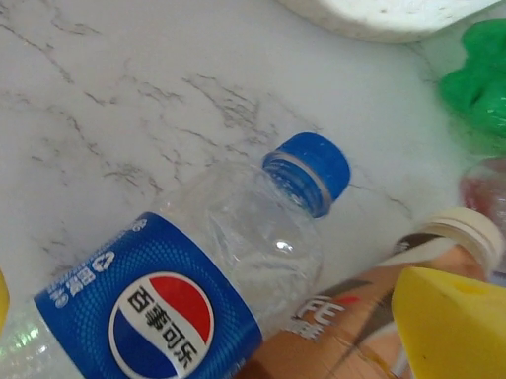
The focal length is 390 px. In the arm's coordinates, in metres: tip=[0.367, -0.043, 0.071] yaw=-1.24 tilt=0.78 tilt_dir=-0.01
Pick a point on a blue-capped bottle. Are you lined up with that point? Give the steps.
Blue-capped bottle: at (178, 316)
Where the gripper would land, going straight down: (192, 284)
Error right in the picture ≈ -0.004 m
Error up in the picture ≈ -0.007 m
Picture right, in the arm's axes = (cos(yaw), sin(yaw)) = (cos(-1.24), sin(-1.24)) = (0.325, -0.946)
Picture up, in the arm's axes = (-sin(yaw), cos(yaw)) = (0.946, 0.325)
Move = error right · picture right + error up · picture up = -0.004 · (0.325, -0.946) + (-0.007) · (0.946, 0.325) = (-0.008, 0.002) m
New position = tip + move = (0.367, -0.043) + (-0.008, 0.002) = (0.359, -0.041) m
Distance to move = √((-0.008)² + 0.002²) = 0.008 m
Lined up (within 0.02 m)? 0.008 < 0.02, so yes
